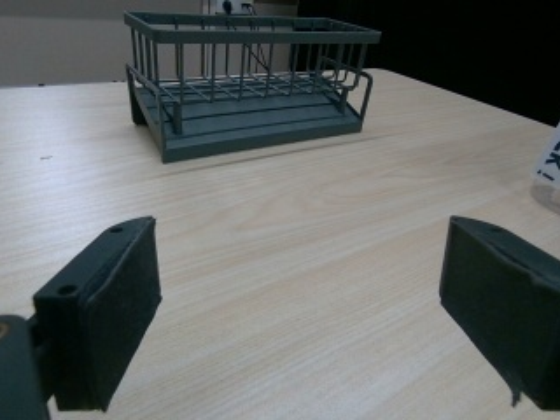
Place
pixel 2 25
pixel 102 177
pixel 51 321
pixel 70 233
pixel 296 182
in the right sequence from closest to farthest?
1. pixel 51 321
2. pixel 70 233
3. pixel 102 177
4. pixel 296 182
5. pixel 2 25

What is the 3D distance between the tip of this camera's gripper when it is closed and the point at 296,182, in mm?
215

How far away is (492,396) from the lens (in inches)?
6.97

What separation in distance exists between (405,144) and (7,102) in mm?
437

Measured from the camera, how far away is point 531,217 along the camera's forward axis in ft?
1.076

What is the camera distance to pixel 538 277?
70mm

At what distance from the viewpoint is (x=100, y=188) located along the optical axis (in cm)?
28.0

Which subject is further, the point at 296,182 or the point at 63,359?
the point at 296,182

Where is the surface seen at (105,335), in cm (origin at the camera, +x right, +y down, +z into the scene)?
(-3.2, 2.3, 6.9)

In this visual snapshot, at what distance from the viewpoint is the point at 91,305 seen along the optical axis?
0.064 metres

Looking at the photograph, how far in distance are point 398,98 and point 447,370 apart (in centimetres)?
49.5

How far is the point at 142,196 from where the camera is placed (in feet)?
0.914

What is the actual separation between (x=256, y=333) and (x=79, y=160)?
0.732 ft

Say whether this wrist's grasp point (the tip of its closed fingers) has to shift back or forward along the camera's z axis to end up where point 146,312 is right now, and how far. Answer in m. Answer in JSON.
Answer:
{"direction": "back", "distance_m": 0.028}

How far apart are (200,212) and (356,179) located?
150mm

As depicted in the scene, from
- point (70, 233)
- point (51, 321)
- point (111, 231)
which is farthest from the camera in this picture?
point (70, 233)

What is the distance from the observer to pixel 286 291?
0.711ft

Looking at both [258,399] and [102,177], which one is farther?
[102,177]

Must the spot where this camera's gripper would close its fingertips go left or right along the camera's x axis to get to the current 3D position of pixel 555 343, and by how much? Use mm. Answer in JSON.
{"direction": "right", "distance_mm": 41}

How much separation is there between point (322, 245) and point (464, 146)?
296mm

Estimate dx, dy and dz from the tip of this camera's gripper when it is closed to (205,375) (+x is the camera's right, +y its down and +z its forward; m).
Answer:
(-0.039, 0.065, 0.053)

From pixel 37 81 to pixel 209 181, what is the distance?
1512 mm

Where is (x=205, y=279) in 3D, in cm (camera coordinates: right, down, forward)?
(-4.3, 3.9, 21.6)

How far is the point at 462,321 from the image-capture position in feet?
0.304

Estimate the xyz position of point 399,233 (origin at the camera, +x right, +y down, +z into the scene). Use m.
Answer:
(0.088, 0.017, 0.281)

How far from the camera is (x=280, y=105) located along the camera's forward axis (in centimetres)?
41.7
